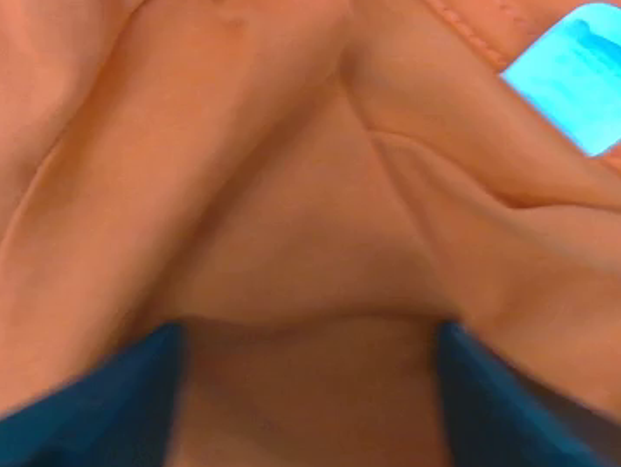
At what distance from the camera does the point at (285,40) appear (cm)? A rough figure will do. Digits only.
12
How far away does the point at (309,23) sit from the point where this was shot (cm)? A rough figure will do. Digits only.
13
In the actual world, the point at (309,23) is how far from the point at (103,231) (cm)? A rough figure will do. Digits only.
5
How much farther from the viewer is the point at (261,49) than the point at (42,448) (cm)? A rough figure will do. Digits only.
5
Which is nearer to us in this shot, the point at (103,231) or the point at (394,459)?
point at (103,231)
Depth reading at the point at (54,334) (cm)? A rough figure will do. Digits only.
13
